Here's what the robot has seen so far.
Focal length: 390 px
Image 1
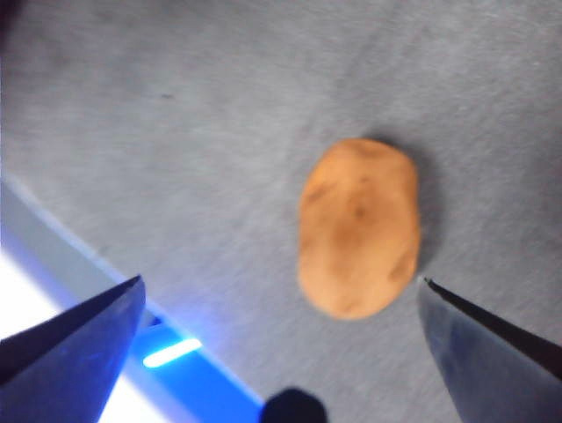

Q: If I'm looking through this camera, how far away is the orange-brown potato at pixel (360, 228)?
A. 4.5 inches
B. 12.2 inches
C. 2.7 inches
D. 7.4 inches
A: D.
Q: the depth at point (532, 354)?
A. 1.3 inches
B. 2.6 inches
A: B.
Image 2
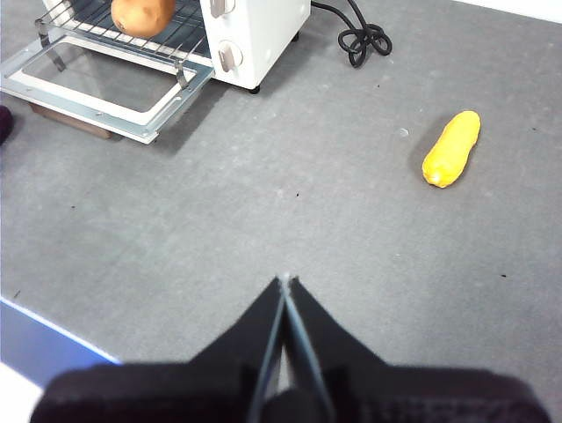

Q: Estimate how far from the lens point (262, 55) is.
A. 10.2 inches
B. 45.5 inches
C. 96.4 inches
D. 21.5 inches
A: D.
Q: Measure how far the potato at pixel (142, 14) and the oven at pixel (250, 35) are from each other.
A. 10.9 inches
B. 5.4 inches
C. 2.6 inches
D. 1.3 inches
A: B.
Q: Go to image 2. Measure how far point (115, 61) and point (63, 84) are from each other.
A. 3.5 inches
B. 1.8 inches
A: A.
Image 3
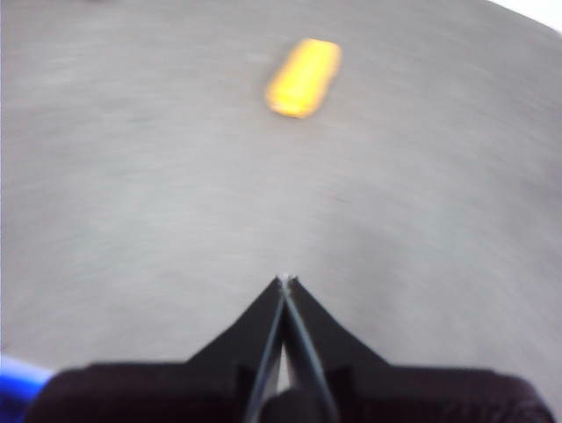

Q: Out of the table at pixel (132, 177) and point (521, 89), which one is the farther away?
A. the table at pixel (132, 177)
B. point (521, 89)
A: B.
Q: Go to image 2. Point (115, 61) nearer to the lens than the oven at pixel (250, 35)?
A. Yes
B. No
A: B.
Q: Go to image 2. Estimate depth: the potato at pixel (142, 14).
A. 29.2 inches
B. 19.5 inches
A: B.
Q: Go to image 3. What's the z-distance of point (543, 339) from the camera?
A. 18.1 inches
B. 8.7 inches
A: A.
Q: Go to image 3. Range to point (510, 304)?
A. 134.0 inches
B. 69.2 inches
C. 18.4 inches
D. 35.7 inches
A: C.
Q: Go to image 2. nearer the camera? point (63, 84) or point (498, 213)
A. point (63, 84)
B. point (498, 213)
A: B.
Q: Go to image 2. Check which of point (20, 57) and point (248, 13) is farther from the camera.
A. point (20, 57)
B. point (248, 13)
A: A.
